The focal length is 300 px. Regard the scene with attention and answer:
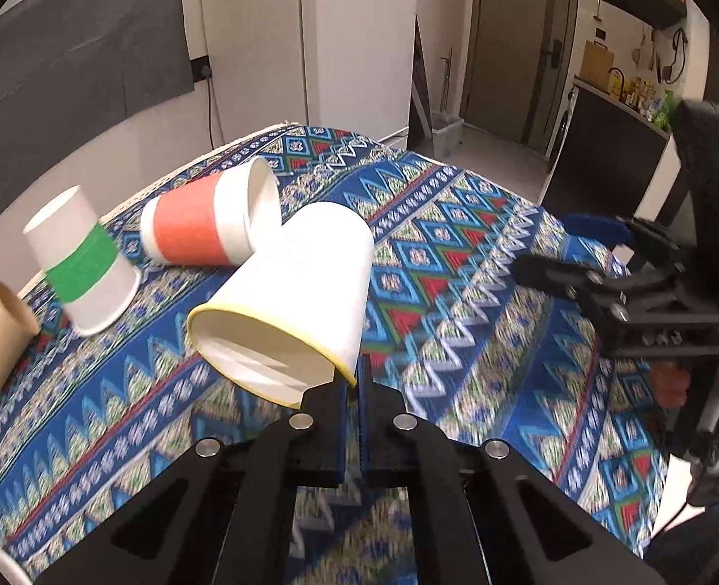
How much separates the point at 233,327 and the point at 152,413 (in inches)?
3.37

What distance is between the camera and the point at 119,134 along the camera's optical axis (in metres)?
0.59

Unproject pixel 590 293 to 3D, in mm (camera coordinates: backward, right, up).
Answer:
(-96, 95, -1)

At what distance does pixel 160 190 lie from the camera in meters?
0.28

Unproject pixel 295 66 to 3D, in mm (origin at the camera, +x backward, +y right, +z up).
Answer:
(-562, -150, 551)

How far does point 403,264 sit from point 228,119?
0.98m

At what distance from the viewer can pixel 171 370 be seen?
0.489 ft

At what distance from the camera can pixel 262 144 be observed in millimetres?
316

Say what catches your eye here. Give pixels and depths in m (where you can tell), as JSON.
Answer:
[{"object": "orange cup", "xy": [205, 225], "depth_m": 0.167}, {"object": "green band", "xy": [79, 259]}, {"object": "patterned tablecloth", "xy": [448, 245], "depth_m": 0.227}]

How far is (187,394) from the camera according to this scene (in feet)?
0.46

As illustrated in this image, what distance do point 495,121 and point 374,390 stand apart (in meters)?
3.11

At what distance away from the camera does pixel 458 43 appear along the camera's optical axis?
70.21 inches

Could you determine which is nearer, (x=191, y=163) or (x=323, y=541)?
(x=323, y=541)

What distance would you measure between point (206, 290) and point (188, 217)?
5.2cm

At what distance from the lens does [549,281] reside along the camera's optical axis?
0.12m

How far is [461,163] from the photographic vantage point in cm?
193.4

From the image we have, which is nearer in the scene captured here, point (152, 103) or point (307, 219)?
point (307, 219)
